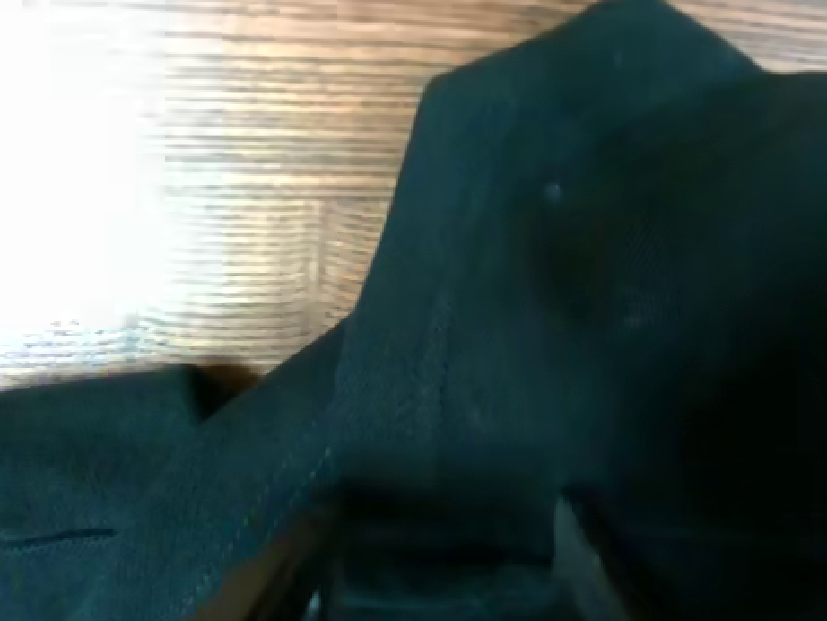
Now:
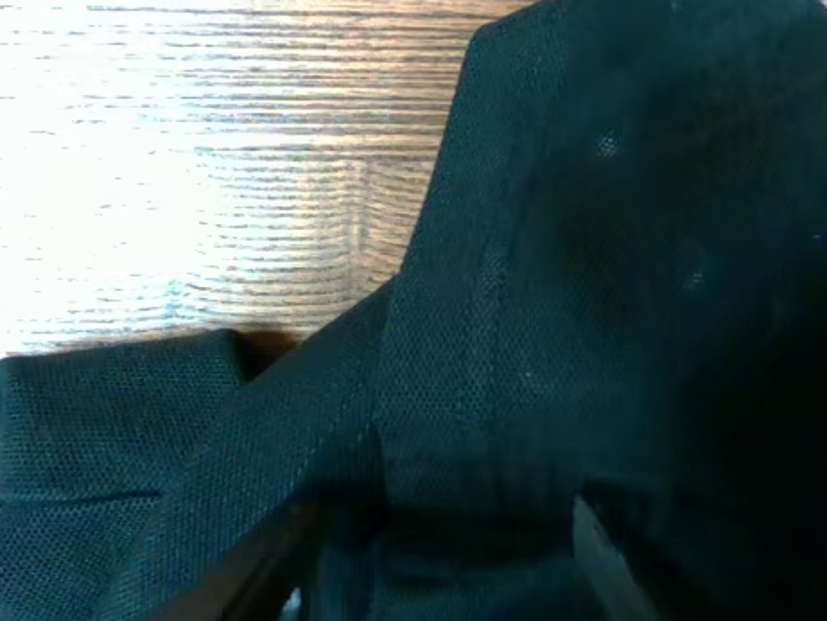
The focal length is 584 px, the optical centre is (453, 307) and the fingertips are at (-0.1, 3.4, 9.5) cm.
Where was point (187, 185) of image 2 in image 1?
[145, 222]
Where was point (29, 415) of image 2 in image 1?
out of view
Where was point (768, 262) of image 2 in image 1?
[706, 302]
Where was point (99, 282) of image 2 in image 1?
[55, 316]
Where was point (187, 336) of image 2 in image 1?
[145, 370]
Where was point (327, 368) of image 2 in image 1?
[281, 406]
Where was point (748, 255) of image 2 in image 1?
[688, 295]
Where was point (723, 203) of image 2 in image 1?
[664, 246]
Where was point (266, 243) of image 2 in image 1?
[225, 278]
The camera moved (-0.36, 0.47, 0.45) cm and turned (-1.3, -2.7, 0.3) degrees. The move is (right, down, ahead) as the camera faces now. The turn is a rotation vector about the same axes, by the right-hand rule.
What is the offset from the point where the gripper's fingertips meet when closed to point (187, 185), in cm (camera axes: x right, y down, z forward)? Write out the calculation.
Match in image 1: (145, 222)
Lens distortion: small
Corrected for the turn = (145, 222) rotated by (1.3, 2.7, -0.3) degrees = (178, 212)
Shift in y = 212 - 185 = 27 px
Pixels from centre = 212 - 307 = -95 px
Depth = (focal length · move down - pixels from centre · move ahead) / shift = (584 · 0.47 - (-95) · 0.45) / 27 = (274.48 - (-42.75)) / 27 = 317.23 / 27 = 11.7 cm
Right of the camera = (x - centre x) · depth / focal length = (187 - 453) · 11.7 / 584 = -5.3 cm
Down from the camera = (y - centre y) · depth / focal length = (185 - 307) · 11.7 / 584 = -2.4 cm
From the fingertips = (right, down, depth) - fingertips = (-5.3, -2.4, 11.7) - (-0.1, 3.4, 9.5) = (-5.2, -5.8, 2.2) cm
If I closed now, would that point be between the fingertips? no
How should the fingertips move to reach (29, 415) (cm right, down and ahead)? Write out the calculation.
Match in image 1: out of view, so can't triangulate
Estimated depth ≈ 9.8 cm
Right of the camera = (x - centre x) · depth / focal length = (29 - 453) · 9.8 / 584 = -7.1 cm
Down from the camera = (y - centre y) · depth / focal length = (415 - 307) · 9.8 / 584 = 1.8 cm
From the fingertips = (right, down, depth) - fingertips = (-7.1, 1.8, 9.8) - (-0.1, 3.4, 9.5) = (-7.0, -1.6, 0.3) cm
If I closed now, would that point be between the fingertips? no
